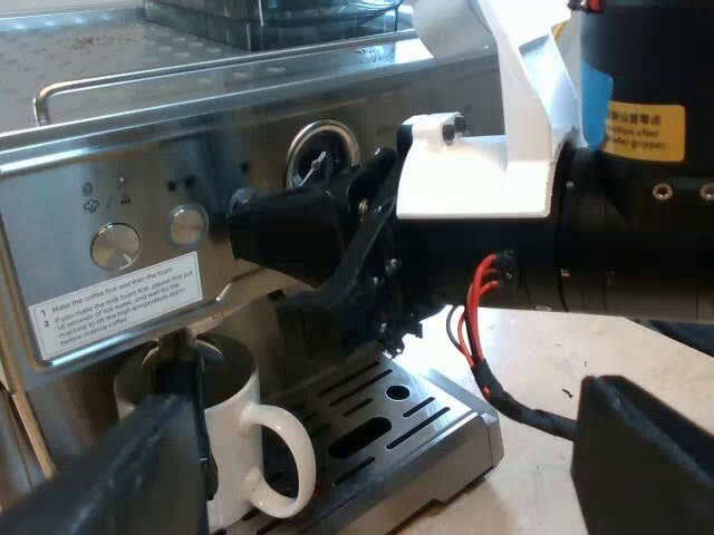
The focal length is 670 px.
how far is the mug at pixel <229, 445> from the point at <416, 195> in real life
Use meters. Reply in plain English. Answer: The mug at pixel <229, 445> lies at a distance from the point at <416, 195> of about 0.220 m.
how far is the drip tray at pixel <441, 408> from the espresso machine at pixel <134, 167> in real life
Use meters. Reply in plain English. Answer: The drip tray at pixel <441, 408> lies at a distance from the espresso machine at pixel <134, 167> of about 0.326 m.
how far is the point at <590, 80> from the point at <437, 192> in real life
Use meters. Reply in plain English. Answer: The point at <590, 80> lies at a distance from the point at <437, 192> of about 0.057 m.
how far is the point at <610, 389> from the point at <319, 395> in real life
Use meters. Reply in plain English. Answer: The point at <610, 389> lies at a distance from the point at <319, 395> of about 0.427 m.
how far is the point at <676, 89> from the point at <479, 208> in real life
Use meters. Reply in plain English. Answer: The point at <676, 89> lies at a distance from the point at <479, 208> of about 0.066 m.
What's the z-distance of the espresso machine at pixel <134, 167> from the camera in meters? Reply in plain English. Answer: The depth of the espresso machine at pixel <134, 167> is 0.255 m.
